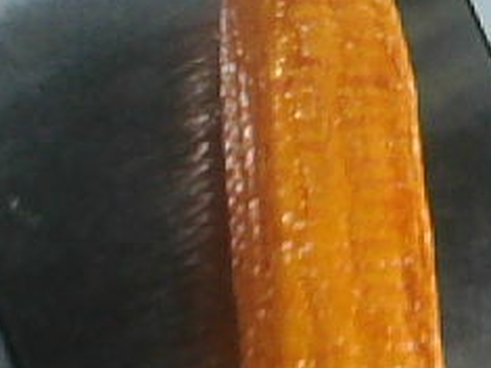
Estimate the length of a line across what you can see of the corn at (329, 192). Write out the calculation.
Physical size ≈ 4.0 cm
Opposite edges: (229, 201), (422, 184)
Apparent size = sqrt((422 - 229)^2 + (201 - 184)^2) = 194 px
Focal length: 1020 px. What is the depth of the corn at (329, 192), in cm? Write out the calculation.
Depth = focal length * physical size / apparent size = 1020 * 4.0 / 194 = 21.0 cm
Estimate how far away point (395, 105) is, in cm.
20.6
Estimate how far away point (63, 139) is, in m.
0.221
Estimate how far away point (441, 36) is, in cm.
26.1
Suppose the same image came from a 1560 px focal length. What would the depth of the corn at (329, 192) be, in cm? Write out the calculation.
Depth = focal length * physical size / apparent size = 1560 * 4.0 / 194 = 32.2 cm
